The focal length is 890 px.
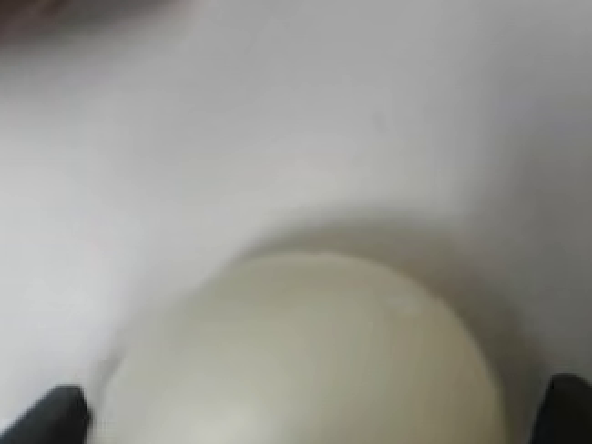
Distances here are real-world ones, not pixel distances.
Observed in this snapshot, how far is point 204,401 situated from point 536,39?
0.055 metres

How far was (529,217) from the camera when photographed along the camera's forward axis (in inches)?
4.38

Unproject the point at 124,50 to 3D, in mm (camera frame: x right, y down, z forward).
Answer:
(-22, -22, 116)

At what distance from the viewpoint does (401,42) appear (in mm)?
107

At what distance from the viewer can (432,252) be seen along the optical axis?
116 mm

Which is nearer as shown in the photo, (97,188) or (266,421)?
(266,421)

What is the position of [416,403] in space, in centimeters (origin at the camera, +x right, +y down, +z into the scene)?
(1.3, 2.0, 9.6)

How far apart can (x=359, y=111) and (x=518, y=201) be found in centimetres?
2.3

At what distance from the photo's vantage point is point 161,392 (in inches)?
3.87

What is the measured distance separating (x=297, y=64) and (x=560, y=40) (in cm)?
3.1

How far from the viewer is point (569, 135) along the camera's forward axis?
0.348 ft

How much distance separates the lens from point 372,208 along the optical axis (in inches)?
4.57

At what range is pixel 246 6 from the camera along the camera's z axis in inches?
4.33

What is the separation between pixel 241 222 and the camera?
122 millimetres

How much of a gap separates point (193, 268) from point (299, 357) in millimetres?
35

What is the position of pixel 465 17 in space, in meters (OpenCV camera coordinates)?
(0.020, -0.024, 0.104)

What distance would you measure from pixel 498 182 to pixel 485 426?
0.099 feet

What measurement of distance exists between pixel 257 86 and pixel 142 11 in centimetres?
1.7

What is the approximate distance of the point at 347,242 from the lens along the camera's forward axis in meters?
0.119
